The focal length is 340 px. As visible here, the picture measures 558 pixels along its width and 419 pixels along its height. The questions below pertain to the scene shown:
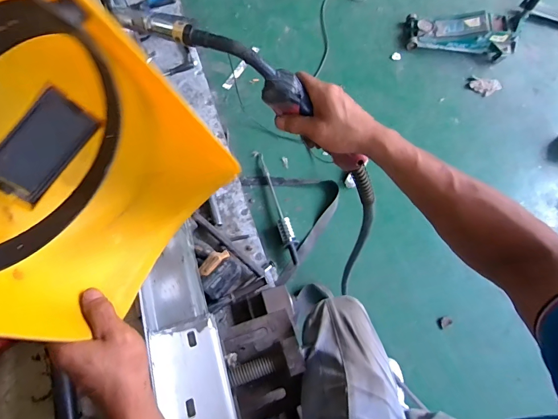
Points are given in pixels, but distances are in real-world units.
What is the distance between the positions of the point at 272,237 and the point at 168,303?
106.7 cm

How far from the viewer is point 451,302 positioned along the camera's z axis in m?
1.478

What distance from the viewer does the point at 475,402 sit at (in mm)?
1339

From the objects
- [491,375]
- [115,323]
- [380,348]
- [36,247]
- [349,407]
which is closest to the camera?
[36,247]

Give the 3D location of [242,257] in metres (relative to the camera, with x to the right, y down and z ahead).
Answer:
(-0.104, 0.134, 0.951)

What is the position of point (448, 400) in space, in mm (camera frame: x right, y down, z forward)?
(690, 779, 1371)

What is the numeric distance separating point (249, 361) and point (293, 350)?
0.352 feet

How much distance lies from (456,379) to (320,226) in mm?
840

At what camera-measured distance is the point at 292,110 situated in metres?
0.419

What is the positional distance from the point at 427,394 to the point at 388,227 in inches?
28.05

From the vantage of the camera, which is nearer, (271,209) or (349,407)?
(349,407)

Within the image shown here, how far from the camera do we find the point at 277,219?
1.580 m

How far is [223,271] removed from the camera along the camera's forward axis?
87.5 cm

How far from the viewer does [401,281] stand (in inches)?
61.39

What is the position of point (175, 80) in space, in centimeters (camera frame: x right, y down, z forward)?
(-38.2, -47.5, 123.8)

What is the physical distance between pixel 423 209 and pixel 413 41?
2.086 meters

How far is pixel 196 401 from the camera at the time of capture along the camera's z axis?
424 millimetres

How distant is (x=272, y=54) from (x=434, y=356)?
6.173 ft

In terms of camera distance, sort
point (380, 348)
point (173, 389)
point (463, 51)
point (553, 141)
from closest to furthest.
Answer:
point (173, 389), point (380, 348), point (553, 141), point (463, 51)

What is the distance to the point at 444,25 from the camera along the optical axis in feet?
6.802

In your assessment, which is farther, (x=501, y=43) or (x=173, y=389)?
(x=501, y=43)

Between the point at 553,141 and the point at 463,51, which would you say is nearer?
the point at 553,141

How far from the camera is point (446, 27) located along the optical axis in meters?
2.060
